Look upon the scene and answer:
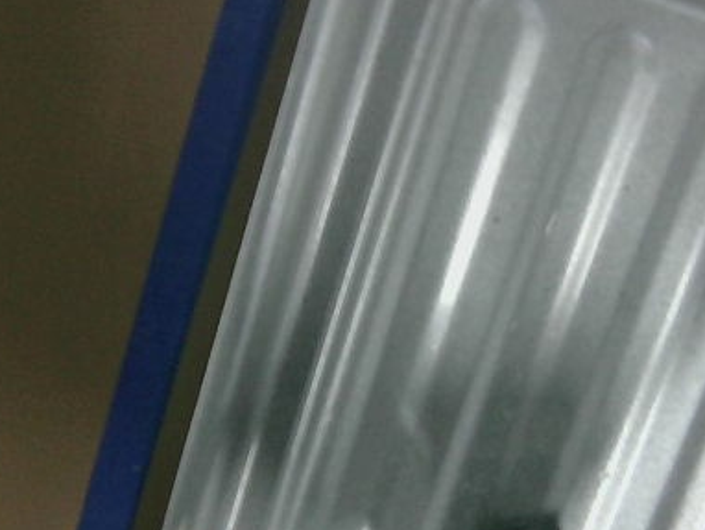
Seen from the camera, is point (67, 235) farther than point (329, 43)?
Yes

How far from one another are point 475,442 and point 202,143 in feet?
0.237

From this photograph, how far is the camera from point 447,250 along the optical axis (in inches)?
5.92

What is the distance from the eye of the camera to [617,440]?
5.94 inches

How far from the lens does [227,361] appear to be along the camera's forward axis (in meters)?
0.157

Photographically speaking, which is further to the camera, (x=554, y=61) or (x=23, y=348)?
(x=23, y=348)

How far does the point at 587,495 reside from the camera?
6.02 inches

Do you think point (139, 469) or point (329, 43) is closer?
point (329, 43)

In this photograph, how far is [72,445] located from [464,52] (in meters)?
0.102

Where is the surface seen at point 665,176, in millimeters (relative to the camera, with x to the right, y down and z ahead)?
(53, -15, 144)

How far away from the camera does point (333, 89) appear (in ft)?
0.472

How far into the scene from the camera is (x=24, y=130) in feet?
0.523

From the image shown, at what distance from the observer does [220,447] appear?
0.160m

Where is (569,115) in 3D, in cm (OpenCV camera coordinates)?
(3.7, -2.5, 14.5)

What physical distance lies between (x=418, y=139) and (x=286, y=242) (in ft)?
0.094

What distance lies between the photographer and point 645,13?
14.1cm

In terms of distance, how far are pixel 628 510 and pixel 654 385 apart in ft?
0.080

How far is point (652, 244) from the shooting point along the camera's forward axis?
0.145 meters

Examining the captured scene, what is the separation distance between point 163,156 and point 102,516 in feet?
0.229

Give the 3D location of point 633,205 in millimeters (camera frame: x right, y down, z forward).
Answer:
(48, -10, 145)

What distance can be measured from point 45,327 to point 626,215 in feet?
0.350
